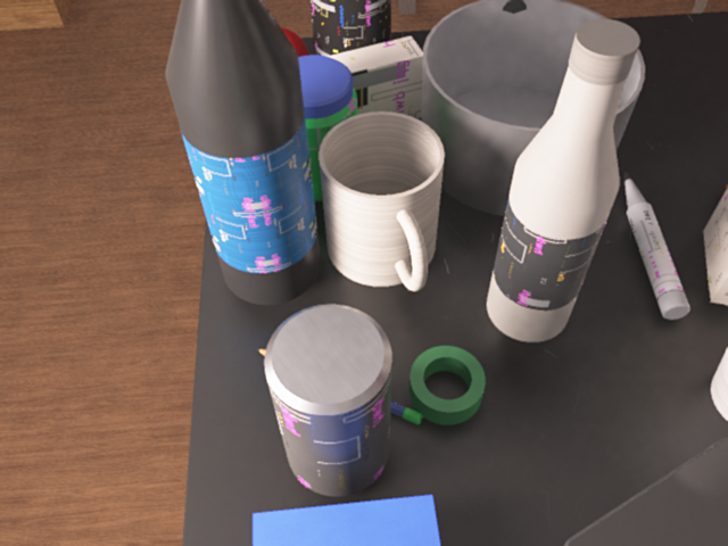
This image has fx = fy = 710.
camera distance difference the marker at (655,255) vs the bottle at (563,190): 5.5 inches.
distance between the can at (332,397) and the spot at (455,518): 5.6 inches.
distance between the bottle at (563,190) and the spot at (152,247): 52.9 inches.
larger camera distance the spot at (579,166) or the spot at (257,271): The spot at (257,271).
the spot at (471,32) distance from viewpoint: 24.3 inches.
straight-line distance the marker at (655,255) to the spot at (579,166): 7.3 inches.
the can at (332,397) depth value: 13.8 inches.
